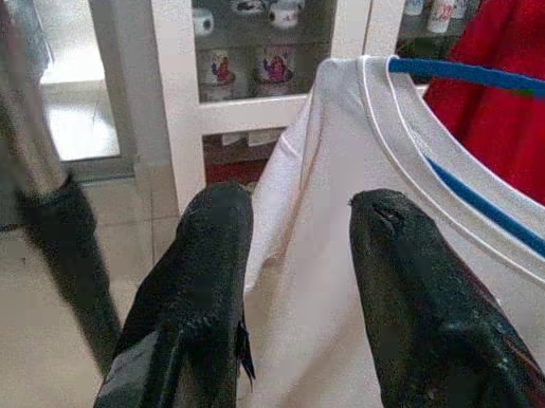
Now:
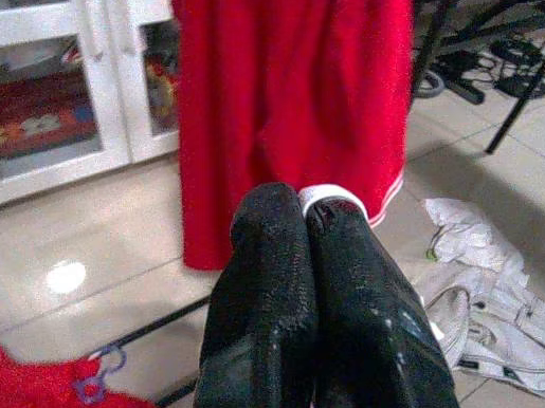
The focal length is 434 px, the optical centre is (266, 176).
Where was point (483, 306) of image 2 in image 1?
out of view
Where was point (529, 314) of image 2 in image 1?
out of view
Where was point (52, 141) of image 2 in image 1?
hidden
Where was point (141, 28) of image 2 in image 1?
hidden
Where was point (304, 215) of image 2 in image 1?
on the gripper
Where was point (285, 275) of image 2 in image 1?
on the gripper
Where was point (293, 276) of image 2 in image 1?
on the gripper
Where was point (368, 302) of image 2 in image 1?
on the gripper
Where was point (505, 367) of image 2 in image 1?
out of view
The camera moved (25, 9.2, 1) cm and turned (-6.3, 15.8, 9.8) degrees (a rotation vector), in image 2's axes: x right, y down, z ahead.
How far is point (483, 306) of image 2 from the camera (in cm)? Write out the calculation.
In image 1: out of view, so can't triangulate
Estimated depth ≈ 87.2 cm
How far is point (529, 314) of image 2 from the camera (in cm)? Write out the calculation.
In image 1: out of view, so can't triangulate
Estimated depth ≈ 89.5 cm
